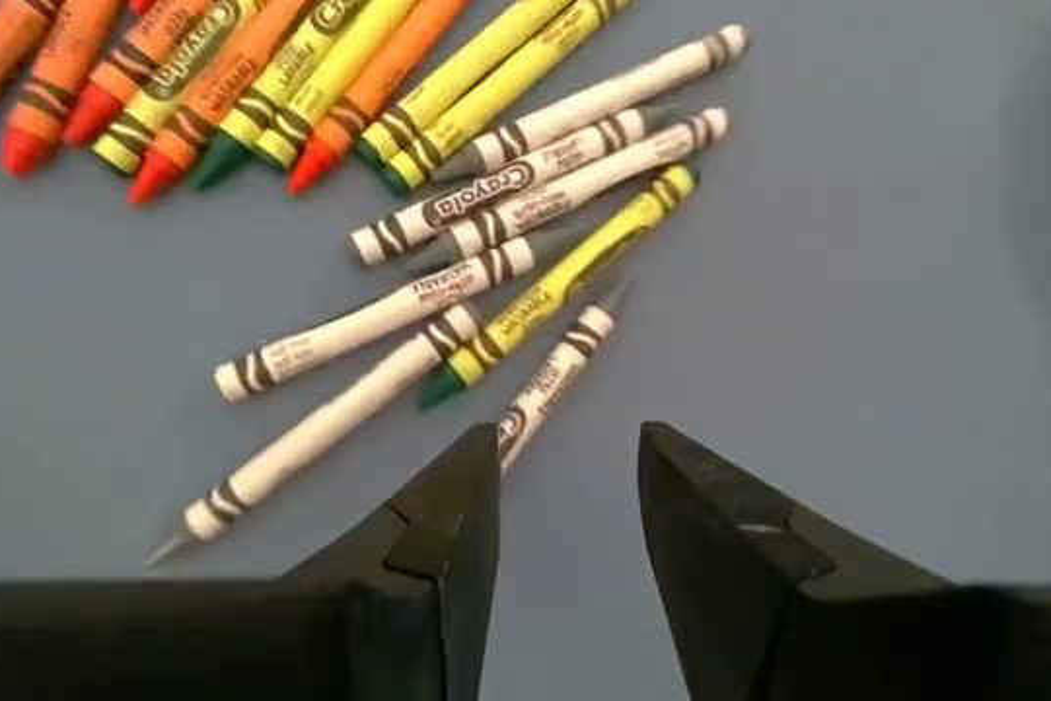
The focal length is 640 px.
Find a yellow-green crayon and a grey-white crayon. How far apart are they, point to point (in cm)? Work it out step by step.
Yellow-green crayon: at (652, 205), depth ≈ 15.5 cm
Grey-white crayon: at (717, 49), depth ≈ 16.0 cm
Difference across the image ≈ 4.4 cm
Depth difference = 16.0 − 15.5 = 0.5 cm
Total distance = √(difference across the image² + depth difference²) = √(4.4² + 0.5²) = 4.4 cm
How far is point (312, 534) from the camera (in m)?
0.145
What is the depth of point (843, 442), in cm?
16.8
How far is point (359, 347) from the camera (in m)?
0.149
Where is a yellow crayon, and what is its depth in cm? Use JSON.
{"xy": [388, 135], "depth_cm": 14.5}
